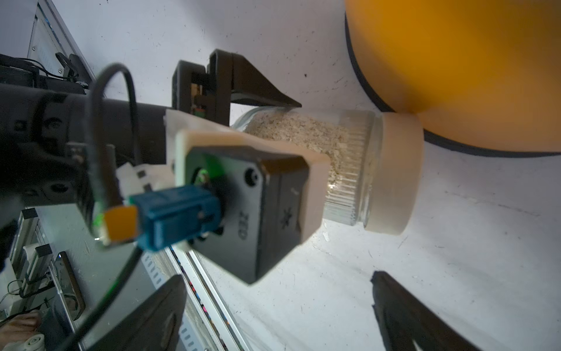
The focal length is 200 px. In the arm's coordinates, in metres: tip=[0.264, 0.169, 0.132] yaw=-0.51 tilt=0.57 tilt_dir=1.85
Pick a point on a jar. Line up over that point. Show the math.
Jar: pixel (357, 170)
Going straight down, the gripper lands at: (326, 215)
Gap right in the picture ~ 0.032 m
Gap up in the picture ~ 0.050 m
Picture right, in the arm's axes = (cos(yaw), sin(yaw)) = (cos(-0.51), sin(-0.51)) = (0.873, -0.488)
Picture up, in the arm's axes = (-sin(yaw), cos(yaw)) = (0.488, 0.873)
Move = gap right * picture right + gap up * picture up = 0.032 * (0.873, -0.488) + 0.050 * (0.488, 0.873) = (0.052, 0.028) m
New position = tip + move = (0.264, 0.169) + (0.052, 0.028) = (0.316, 0.197) m
Length of the move = sqrt(0.052**2 + 0.028**2) = 0.059 m
Lined up to begin with (within 0.02 m)? 0.059 >= 0.02, so no
